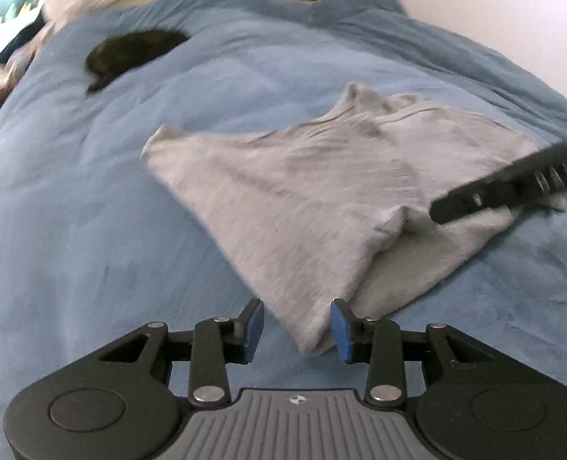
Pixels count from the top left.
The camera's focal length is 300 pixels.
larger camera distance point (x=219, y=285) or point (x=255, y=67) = point (x=255, y=67)
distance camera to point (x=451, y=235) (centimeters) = 21.6
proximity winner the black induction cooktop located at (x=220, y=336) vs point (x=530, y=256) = Black induction cooktop not found.
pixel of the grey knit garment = (x=298, y=180)
